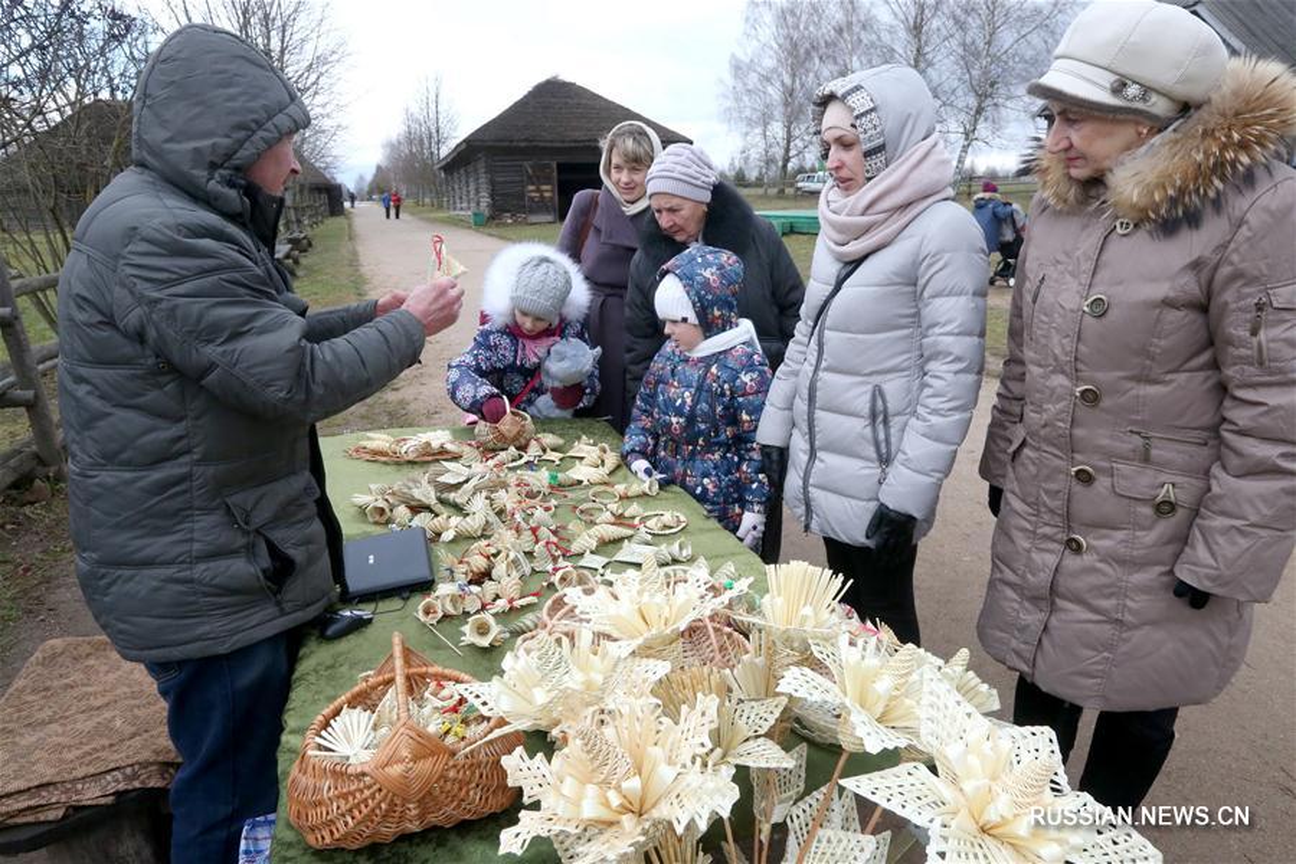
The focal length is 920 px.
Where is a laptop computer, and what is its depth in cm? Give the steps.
Pixel: (386, 565)
Edges: (344, 578), (428, 550)
Apparent size = sqrt((428 - 344)**2 + (578 - 550)**2) = 89 px
Physical size ~ 20.9 cm
Distance = focal length * physical size / apparent size = 920 * 20.9 / 89 = 216.0 cm
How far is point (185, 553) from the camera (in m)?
1.684
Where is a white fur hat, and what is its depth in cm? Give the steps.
Pixel: (533, 285)
Edges: (483, 281), (588, 288)
Apparent size = sqrt((588 - 483)**2 + (288 - 281)**2) = 105 px
Physical size ~ 34.7 cm
Distance = focal length * physical size / apparent size = 920 * 34.7 / 105 = 304.0 cm
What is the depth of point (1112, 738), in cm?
195.6
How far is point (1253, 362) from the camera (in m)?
1.589
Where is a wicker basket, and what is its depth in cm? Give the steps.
Pixel: (395, 771)
Edges: (288, 808), (519, 733)
Apparent size = sqrt((519 - 288)**2 + (808 - 733)**2) = 243 px
Physical size ~ 35.7 cm
Distance = focal length * physical size / apparent size = 920 * 35.7 / 243 = 135.2 cm
